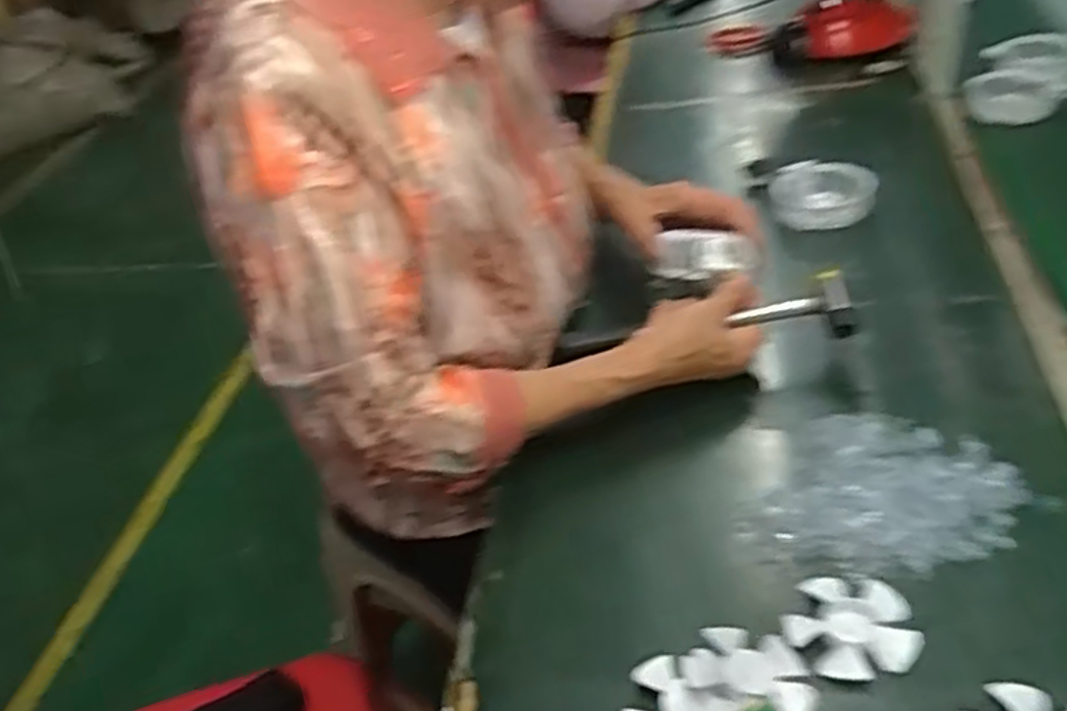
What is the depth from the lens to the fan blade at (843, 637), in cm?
51.5
